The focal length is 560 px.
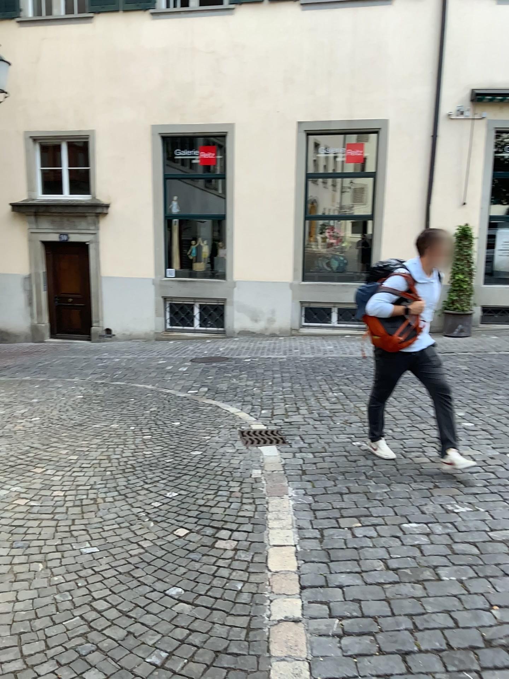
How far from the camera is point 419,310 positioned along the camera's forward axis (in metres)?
4.02

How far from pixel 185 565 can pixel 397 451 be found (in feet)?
7.16

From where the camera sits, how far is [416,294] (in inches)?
156

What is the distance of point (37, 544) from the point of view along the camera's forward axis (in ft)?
9.67

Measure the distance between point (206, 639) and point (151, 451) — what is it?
2410 millimetres

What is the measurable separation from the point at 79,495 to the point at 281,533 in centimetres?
135

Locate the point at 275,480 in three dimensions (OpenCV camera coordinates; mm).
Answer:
(140, 992, 3922)

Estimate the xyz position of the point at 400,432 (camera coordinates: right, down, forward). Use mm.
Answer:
(1237, 810, 4816)

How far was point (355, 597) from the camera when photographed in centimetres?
247

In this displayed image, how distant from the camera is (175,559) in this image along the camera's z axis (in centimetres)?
281

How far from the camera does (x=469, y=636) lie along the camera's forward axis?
7.12ft

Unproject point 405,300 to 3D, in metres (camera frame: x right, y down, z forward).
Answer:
(1.04, -0.26, 3.92)

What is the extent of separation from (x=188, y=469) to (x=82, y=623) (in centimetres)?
185

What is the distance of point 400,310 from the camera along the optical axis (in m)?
3.92

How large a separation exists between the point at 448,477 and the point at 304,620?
191cm

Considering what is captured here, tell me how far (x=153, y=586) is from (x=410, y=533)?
1.40 meters

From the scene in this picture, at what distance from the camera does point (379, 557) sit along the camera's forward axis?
2.81m

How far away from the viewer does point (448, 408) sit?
4.06 m
